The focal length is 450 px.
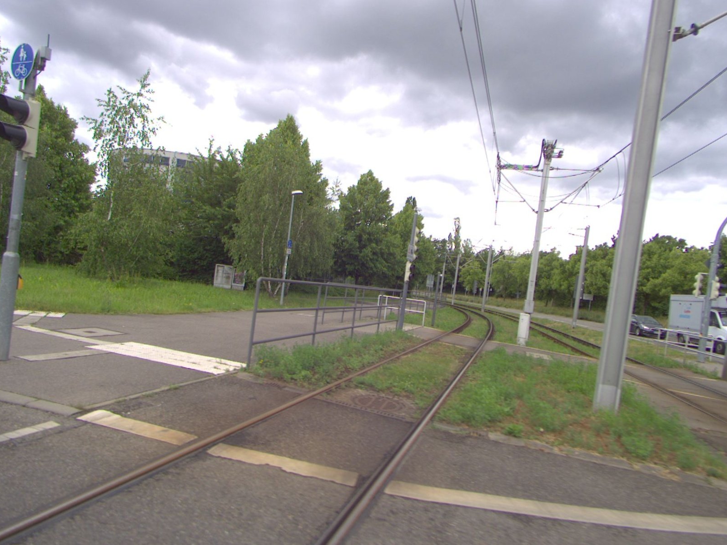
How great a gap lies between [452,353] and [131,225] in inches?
531

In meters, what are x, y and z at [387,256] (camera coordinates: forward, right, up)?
(39.12, 2.07, 1.33)

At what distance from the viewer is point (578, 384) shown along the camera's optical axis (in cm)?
895

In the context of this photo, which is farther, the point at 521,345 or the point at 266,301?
the point at 266,301

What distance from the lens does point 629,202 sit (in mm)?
6459

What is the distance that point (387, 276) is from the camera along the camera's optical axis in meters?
40.0

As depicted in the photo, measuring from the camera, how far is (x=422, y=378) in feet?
26.3

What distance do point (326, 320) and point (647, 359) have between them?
483 inches

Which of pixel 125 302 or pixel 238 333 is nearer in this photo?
pixel 238 333

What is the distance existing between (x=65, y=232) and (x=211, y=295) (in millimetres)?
18480

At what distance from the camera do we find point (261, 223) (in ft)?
66.4

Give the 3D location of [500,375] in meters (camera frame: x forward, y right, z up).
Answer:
(8.81, 2.69, -1.95)

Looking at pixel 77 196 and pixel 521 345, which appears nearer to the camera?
pixel 521 345

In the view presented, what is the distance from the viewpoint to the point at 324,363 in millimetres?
7478

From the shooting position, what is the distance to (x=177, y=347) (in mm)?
7826

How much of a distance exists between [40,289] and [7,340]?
28.6 feet

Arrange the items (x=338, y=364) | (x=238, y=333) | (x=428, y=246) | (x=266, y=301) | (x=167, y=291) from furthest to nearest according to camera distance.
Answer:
1. (x=428, y=246)
2. (x=266, y=301)
3. (x=167, y=291)
4. (x=238, y=333)
5. (x=338, y=364)

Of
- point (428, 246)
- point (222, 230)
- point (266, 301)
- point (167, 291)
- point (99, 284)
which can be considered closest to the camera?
point (99, 284)

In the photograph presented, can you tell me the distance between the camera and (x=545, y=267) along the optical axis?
79039 millimetres

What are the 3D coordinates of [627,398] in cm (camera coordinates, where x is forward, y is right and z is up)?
(757, 443, -204)

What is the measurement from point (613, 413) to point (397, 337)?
22.9 ft

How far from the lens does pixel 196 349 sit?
7.91 metres

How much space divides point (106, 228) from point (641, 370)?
1909cm
